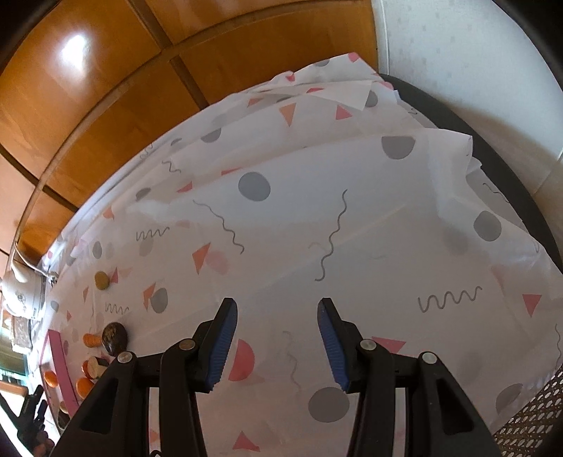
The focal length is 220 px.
point <217, 151> depth:
25.8cm.
lens-to-point <406, 366> distance:
6.3cm.
lens-to-point <156, 347> distance:
19.1cm.
farther from lens, point <379, 102> or point <215, 79>:
Point <215, 79>.
point <406, 366> to point <379, 102> dist:
32.4cm.
point <252, 303> depth value:
18.4cm.
point <187, 69> depth from viewpoint:
24.6cm.
